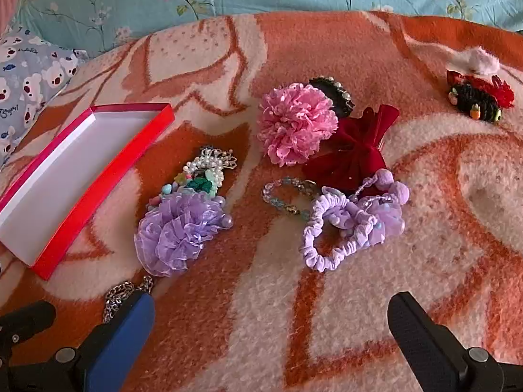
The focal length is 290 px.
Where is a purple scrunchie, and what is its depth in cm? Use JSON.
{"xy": [172, 234], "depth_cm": 22.7}
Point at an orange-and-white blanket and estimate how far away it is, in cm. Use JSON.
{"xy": [269, 382], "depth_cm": 14.4}
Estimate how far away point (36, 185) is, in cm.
36.0
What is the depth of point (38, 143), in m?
0.455
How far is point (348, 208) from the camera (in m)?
0.198
